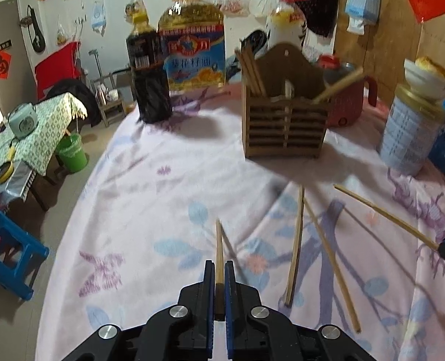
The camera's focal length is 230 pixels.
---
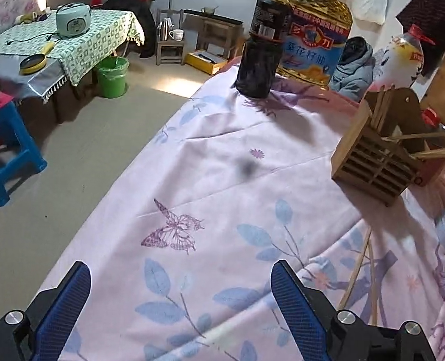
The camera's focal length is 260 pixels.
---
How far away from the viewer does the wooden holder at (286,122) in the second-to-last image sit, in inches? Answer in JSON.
{"value_in": 13.9}
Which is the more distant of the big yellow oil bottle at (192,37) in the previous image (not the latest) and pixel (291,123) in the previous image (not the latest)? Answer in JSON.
{"value": "big yellow oil bottle at (192,37) in the previous image (not the latest)"}
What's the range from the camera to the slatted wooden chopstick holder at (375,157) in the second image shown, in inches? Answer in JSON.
{"value_in": 15.0}
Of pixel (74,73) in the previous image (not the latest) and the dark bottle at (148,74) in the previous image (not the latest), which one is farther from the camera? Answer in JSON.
{"value": "pixel (74,73) in the previous image (not the latest)"}
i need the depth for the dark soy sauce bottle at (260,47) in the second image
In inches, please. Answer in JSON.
{"value_in": 18.8}
